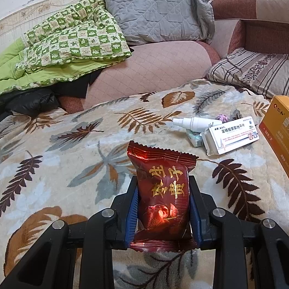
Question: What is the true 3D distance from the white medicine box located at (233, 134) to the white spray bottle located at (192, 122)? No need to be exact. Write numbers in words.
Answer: Eight centimetres

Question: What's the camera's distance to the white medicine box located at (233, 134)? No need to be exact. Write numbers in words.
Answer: Twenty-seven centimetres

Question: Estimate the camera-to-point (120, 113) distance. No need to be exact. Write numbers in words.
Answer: Forty-eight centimetres

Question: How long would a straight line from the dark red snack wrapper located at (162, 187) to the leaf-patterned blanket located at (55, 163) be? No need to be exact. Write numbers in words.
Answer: Twenty-nine centimetres

